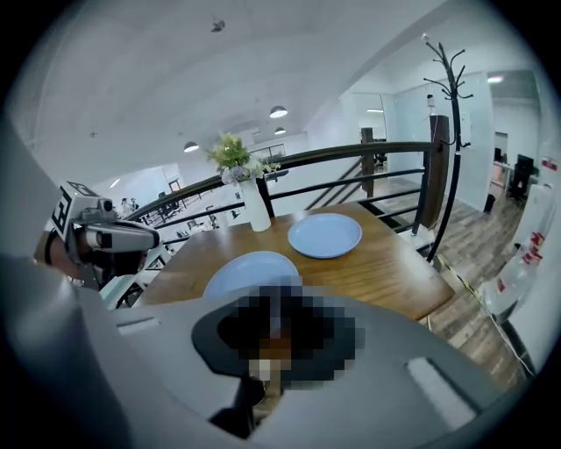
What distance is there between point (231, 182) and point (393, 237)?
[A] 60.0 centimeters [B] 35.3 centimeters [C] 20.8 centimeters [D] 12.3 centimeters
A
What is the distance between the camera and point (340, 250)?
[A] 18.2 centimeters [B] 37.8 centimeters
B
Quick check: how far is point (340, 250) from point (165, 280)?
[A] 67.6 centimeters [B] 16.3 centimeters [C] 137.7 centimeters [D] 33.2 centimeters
A
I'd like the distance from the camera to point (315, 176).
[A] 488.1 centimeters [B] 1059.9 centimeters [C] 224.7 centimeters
C
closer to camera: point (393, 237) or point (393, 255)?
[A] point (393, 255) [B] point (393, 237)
A
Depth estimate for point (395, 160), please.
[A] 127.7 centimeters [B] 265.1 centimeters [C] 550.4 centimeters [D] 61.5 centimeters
B
